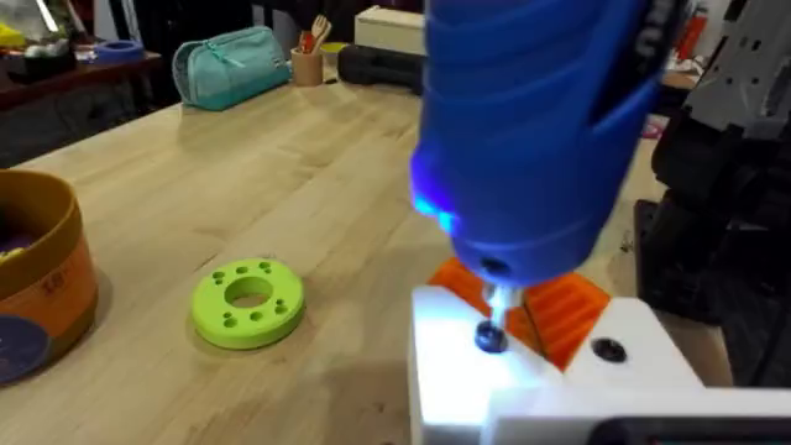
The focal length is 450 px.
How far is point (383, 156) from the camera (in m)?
0.627
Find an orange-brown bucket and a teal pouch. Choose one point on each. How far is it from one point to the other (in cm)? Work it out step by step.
Orange-brown bucket: at (47, 279), depth ≈ 28.8 cm
Teal pouch: at (229, 67), depth ≈ 70.9 cm
Difference across the image ≈ 28.7 cm
Depth difference = 70.9 − 28.8 = 42.1 cm
Straight-line distance = √(difference across the image² + depth difference²) = √(28.7² + 42.1²) = 51.0 cm
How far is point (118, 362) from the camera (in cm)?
32.1
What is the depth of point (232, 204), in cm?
49.8
